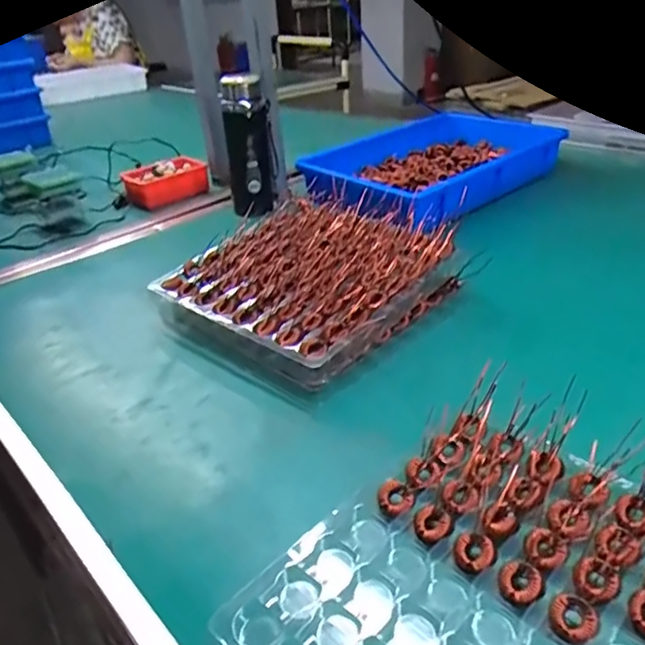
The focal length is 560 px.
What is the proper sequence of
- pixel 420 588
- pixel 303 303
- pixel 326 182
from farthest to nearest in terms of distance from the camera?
pixel 326 182 > pixel 303 303 > pixel 420 588

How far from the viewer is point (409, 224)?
2.336 feet

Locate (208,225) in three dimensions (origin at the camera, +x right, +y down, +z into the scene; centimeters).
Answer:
(-21.5, -18.3, 105.1)

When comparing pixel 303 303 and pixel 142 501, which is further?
pixel 303 303

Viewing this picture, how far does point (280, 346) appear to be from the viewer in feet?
1.856

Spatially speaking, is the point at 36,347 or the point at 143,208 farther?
the point at 143,208

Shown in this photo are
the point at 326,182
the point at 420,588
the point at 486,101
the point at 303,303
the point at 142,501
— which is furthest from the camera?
the point at 486,101

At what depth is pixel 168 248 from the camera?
970 mm

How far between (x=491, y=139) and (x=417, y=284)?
67.8cm

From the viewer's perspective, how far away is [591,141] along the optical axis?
47.67 inches

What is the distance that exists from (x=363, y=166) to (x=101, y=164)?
25.04 inches

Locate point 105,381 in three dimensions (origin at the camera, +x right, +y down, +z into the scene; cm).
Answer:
(-23.7, 6.5, 60.9)

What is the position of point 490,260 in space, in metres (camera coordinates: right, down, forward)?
(0.201, -0.075, 0.668)

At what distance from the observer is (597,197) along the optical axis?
929 millimetres

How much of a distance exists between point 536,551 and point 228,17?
1.213 meters

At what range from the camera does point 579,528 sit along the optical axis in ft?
1.275

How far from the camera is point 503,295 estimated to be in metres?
0.638

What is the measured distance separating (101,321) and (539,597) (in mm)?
579

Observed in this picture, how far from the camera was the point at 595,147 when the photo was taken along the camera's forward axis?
1.192m

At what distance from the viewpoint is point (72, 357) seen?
63.5 cm

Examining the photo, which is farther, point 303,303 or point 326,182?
point 326,182

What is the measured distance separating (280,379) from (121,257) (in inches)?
18.32

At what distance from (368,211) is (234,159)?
0.368m
